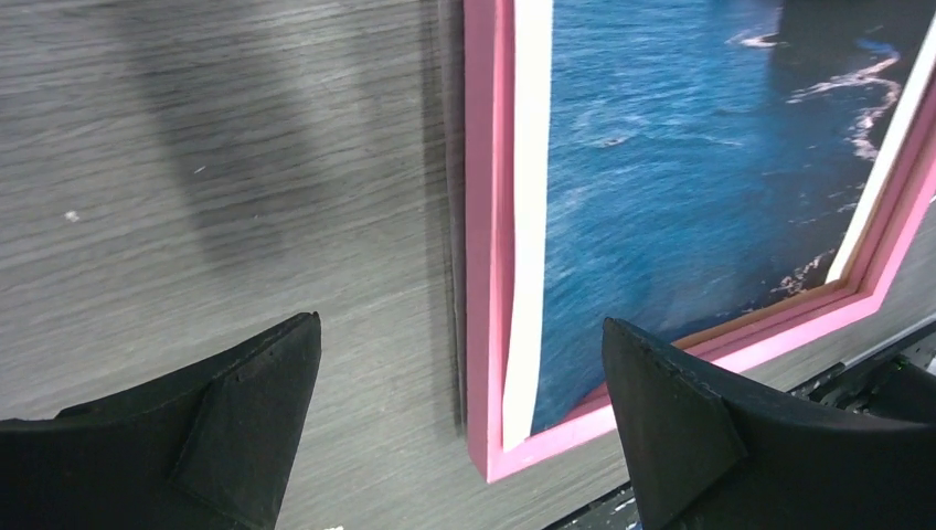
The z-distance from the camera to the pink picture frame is 32.1 cm.
